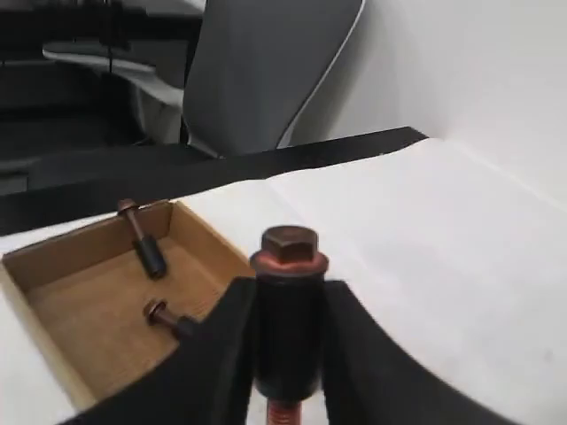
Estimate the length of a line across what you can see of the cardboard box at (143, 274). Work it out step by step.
Actual span ≈ 15.6 cm
Edge pixels: (33, 339), (215, 232)
Span in the image = √((215 - 33)² + (339 - 232)²) = 211 px
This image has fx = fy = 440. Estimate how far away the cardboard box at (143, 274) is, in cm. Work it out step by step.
Depth = focal length × actual span / span in the image = 440 × 15.6 / 211 = 32.5 cm
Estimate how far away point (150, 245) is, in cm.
38.1
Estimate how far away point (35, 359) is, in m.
0.30
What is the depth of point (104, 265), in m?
0.38
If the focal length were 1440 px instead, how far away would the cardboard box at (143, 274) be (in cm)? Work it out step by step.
Depth = focal length × actual span / span in the image = 1440 × 15.6 / 211 = 106.5 cm
